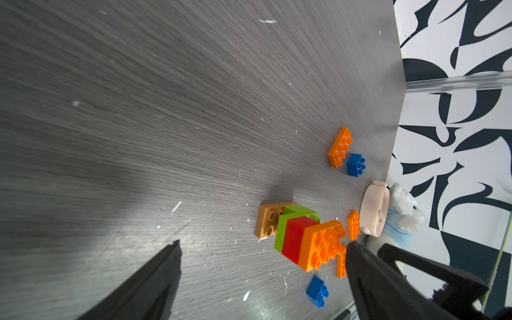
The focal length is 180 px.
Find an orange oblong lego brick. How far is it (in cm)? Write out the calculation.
Pixel: (336, 155)
Edge pixels: (331, 166), (348, 130)
Apparent size = √((348 − 331)² + (166 − 130)²) = 40 px
Actual size ≈ 6.8 cm
Depth = focal length × actual size ÷ apparent size = 180 × 6.8 ÷ 40 = 30.6 cm
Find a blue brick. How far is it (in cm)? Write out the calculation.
Pixel: (317, 292)
Edge pixels: (308, 287), (327, 297)
Apparent size = √((327 − 308)² + (297 − 287)²) = 21 px
Actual size ≈ 3.8 cm
Depth = focal length × actual size ÷ apparent size = 180 × 3.8 ÷ 21 = 32.6 cm
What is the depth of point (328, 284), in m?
0.375
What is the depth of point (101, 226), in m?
0.105
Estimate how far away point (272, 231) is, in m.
0.200
